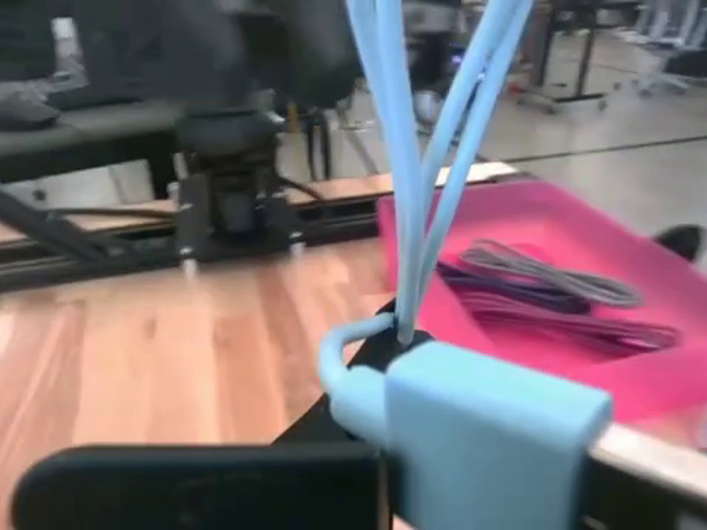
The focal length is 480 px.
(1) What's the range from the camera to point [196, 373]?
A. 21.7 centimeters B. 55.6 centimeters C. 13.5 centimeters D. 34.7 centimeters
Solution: D
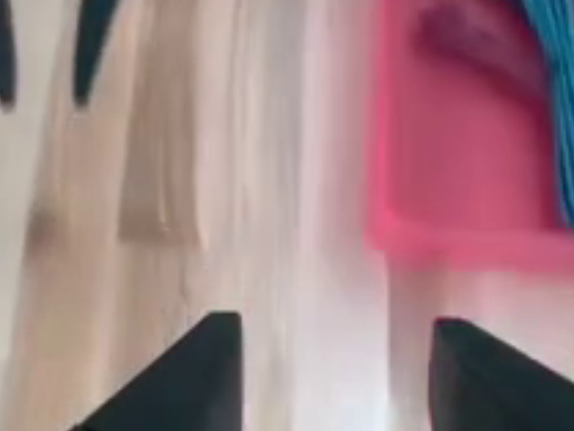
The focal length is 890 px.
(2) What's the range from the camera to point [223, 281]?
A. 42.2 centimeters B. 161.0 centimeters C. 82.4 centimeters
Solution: A
